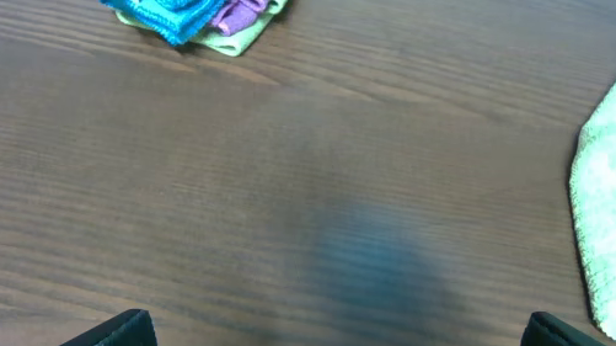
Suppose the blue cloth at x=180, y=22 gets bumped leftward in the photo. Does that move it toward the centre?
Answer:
No.
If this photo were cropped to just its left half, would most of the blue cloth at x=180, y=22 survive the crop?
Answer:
Yes.
